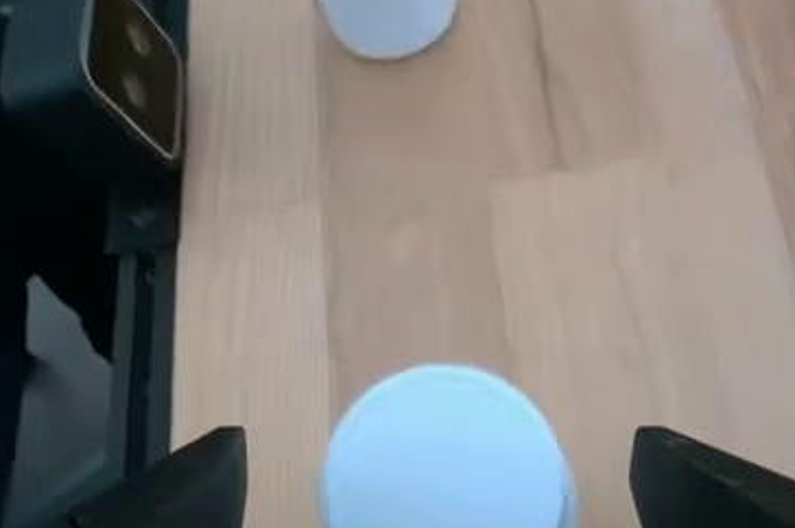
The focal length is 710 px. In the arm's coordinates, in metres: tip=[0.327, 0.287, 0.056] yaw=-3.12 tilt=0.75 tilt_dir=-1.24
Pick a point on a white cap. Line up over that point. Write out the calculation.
White cap: pixel (446, 492)
Going straight down, the gripper lands at: (436, 451)
Gap right in the image ≈ 0.003 m
Gap up in the image ≈ -0.008 m
Image right, in the arm's axes = (cos(yaw), sin(yaw)) = (cos(-3.12), sin(-3.12)) = (-1.000, -0.022)
Image up, in the arm's axes = (-sin(yaw), cos(yaw)) = (0.022, -1.000)
Move = gap right × image right + gap up × image up = 0.003 × (-1.000, -0.022) + (-0.008) × (0.022, -1.000) = (-0.003, 0.008) m
New position = tip + move = (0.327, 0.287) + (-0.003, 0.008) = (0.324, 0.295) m
Distance to move = √((-0.003)² + 0.008²) = 0.009 m
Lined up to begin with (within 0.02 m)? 0.009 < 0.02, so yes
